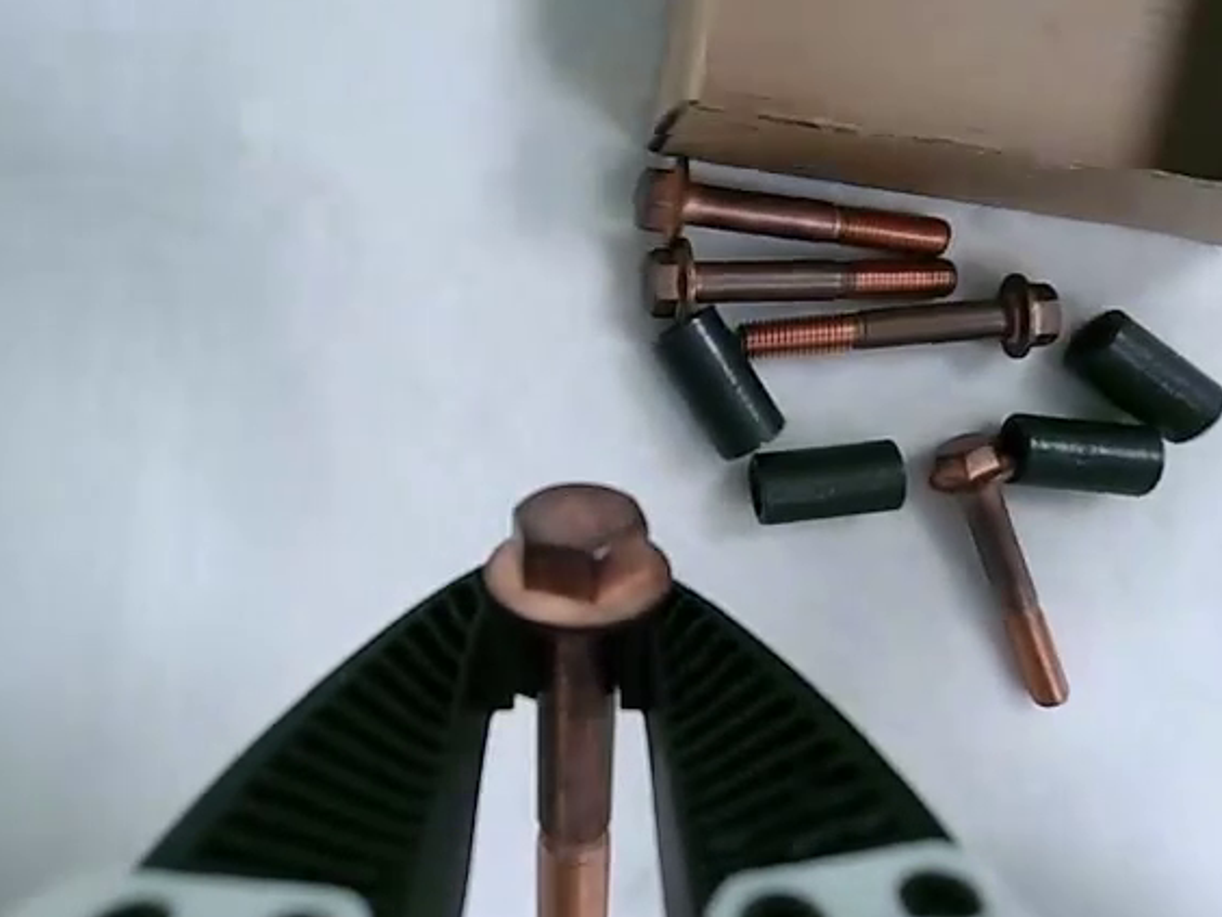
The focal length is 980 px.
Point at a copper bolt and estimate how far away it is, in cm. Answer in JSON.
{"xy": [973, 469], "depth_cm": 23.2}
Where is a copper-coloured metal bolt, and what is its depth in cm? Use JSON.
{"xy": [670, 202], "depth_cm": 22.3}
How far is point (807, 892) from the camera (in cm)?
7.5
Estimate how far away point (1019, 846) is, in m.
0.255
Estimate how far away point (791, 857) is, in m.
0.082
